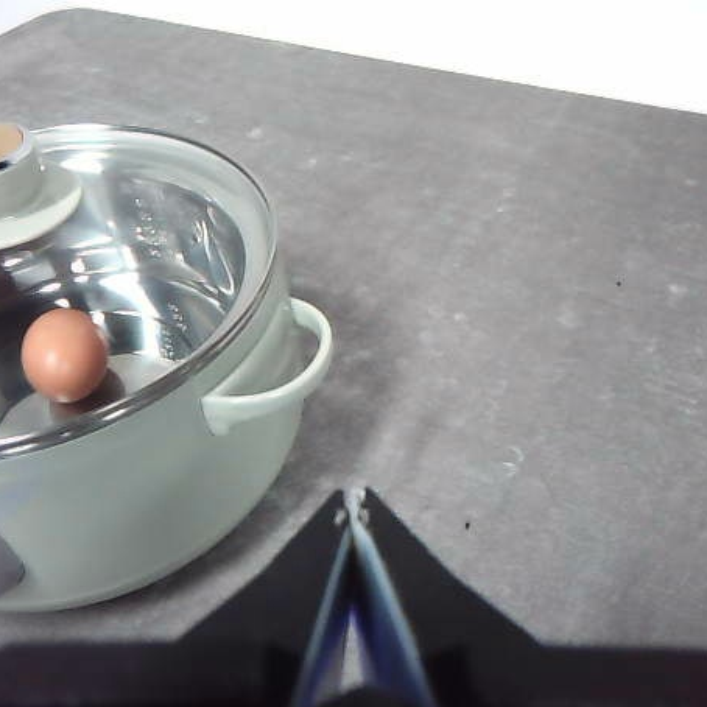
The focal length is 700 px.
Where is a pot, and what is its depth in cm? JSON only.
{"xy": [140, 499], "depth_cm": 29.6}
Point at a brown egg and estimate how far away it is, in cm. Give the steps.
Location: (66, 352)
Endpoints: (35, 321), (94, 392)
Size in pixels = sqrt((94 - 35)^2 + (392 - 321)^2) = 92 px
True size ≈ 4.7 cm
Distance = focal length * true size / size in pixels = 700 * 4.7 / 92 = 35.8 cm
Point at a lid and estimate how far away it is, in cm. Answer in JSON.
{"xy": [125, 234], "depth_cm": 41.1}
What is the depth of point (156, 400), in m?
0.274
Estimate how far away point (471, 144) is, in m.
0.654
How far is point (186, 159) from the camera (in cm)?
38.8
